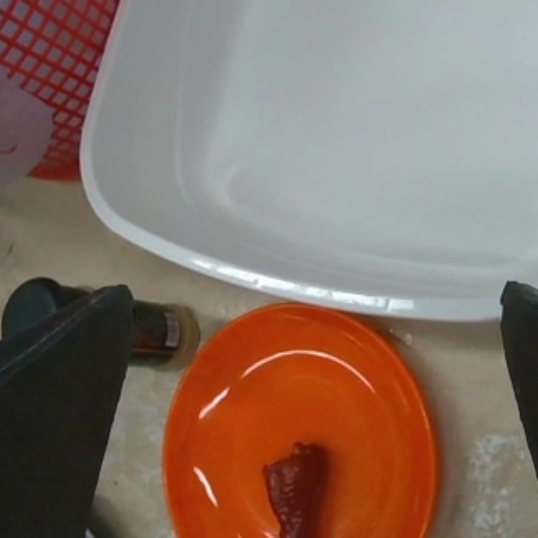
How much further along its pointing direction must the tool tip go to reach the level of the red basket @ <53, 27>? ~20.5 cm.
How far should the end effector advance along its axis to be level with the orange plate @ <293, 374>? ~7.3 cm.
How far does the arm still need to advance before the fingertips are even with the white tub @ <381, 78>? ~21.4 cm.
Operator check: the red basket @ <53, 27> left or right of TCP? Left.
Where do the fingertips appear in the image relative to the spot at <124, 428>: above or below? Above.
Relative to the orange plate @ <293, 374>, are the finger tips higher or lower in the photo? Higher.
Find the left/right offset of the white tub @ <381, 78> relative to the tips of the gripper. Right: 3.6 cm.
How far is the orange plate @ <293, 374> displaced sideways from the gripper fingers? Left: 1.2 cm.
